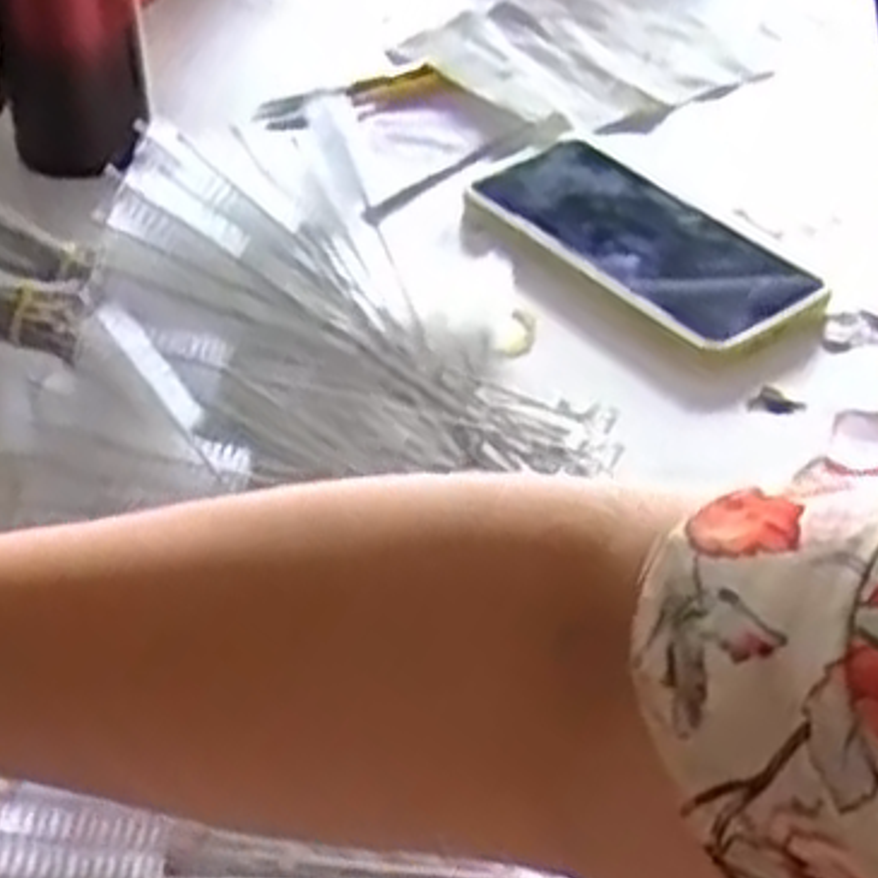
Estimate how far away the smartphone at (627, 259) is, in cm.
67.8
